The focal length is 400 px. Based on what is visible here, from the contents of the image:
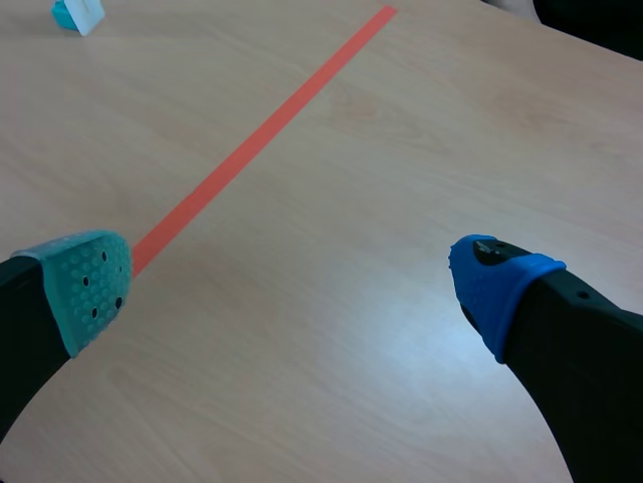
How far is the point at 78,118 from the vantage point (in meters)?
0.385

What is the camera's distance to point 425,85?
17.82 inches

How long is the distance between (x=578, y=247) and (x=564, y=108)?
7.54 inches

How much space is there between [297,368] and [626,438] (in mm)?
240

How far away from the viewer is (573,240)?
1.177 ft

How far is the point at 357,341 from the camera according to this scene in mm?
297

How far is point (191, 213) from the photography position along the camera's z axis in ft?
1.118

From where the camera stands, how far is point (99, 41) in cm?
44.6

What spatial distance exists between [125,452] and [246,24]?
46.7cm

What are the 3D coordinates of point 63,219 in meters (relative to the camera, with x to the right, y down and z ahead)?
(-0.222, -0.017, 0.327)

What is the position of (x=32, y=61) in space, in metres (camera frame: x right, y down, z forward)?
(-0.320, -0.192, 0.420)

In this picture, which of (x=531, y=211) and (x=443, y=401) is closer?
(x=443, y=401)

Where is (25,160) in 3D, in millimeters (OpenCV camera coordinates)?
(-276, -72, 354)

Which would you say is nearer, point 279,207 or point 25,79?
point 279,207

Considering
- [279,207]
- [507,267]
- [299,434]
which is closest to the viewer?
[507,267]

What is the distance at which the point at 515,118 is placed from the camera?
0.437 m

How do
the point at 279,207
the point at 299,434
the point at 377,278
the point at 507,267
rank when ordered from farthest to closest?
the point at 279,207, the point at 377,278, the point at 299,434, the point at 507,267

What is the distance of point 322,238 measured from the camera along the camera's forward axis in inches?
13.37

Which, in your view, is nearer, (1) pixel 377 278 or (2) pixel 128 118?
(1) pixel 377 278

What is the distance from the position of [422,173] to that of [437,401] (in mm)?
210

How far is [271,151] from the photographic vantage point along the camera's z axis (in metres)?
0.384

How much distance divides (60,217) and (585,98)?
0.569 metres

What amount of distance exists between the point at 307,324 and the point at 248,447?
92 millimetres
